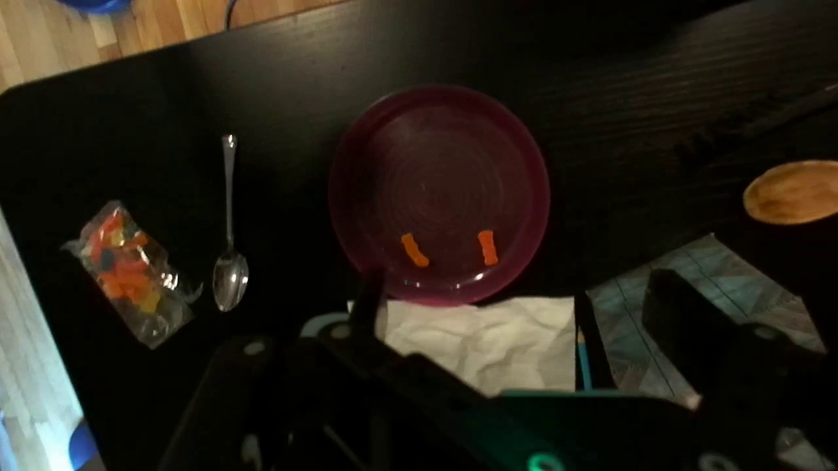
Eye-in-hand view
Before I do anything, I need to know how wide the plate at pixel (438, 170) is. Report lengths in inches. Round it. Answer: About 7 inches
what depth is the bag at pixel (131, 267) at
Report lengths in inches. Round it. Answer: About 19 inches
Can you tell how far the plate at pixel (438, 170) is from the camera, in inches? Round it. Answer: About 16 inches
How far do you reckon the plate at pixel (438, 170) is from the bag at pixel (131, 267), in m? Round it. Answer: About 0.33 metres
